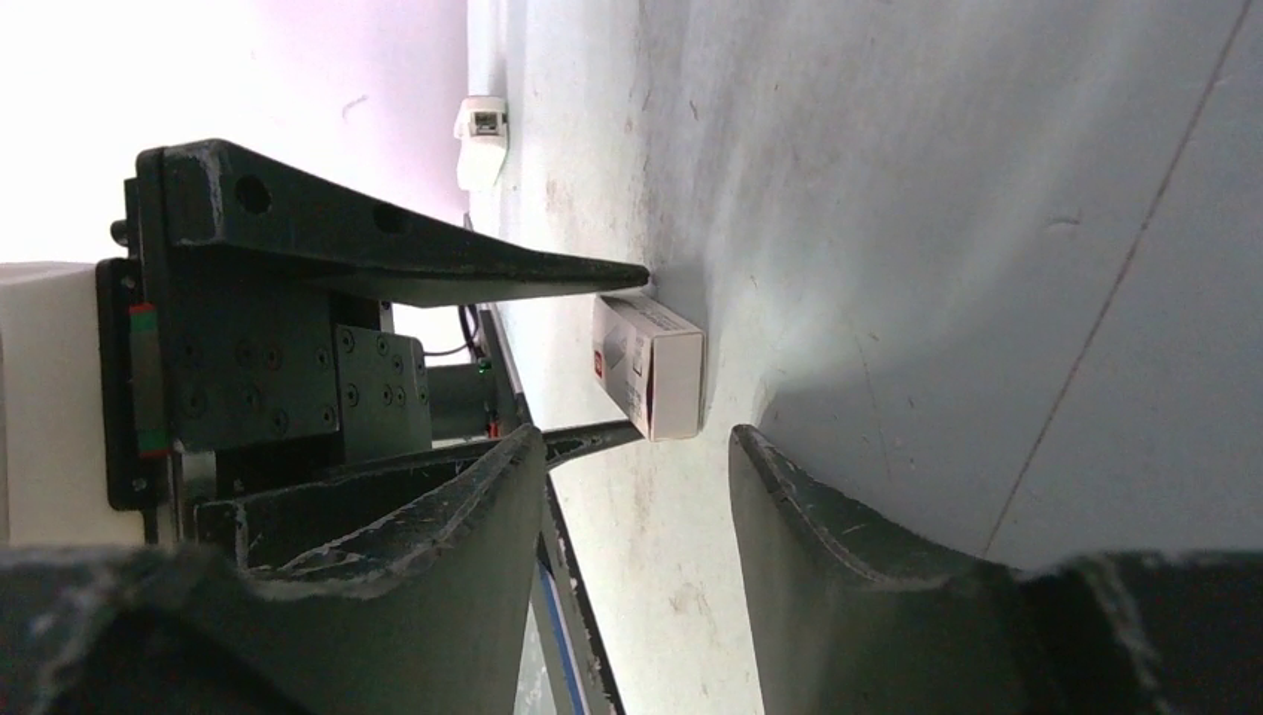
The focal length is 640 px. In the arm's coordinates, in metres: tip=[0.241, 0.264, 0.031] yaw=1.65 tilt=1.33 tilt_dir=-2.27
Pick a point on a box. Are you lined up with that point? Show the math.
Box: at (647, 343)
Going straight down, the gripper lands at: (633, 435)
Gap right in the picture ≈ -0.020 m (as if seen from straight overhead; perspective puts the point's pixel right of the landing spot)
Gap up in the picture ≈ 0.020 m
Picture right, in the arm's axes = (cos(yaw), sin(yaw)) = (cos(1.65), sin(1.65)) = (-0.079, 0.997)
Picture up, in the arm's axes = (-sin(yaw), cos(yaw)) = (-0.997, -0.079)
Move = gap right × picture right + gap up × picture up = -0.020 × (-0.079, 0.997) + 0.020 × (-0.997, -0.079) = (-0.018, -0.022) m
New position = tip + move = (0.241, 0.264) + (-0.018, -0.022) = (0.223, 0.242) m
Distance to move = √((-0.018)² + (-0.022)²) = 0.028 m
Lined up (within 0.02 m)? 0.028 ≥ 0.02, so no
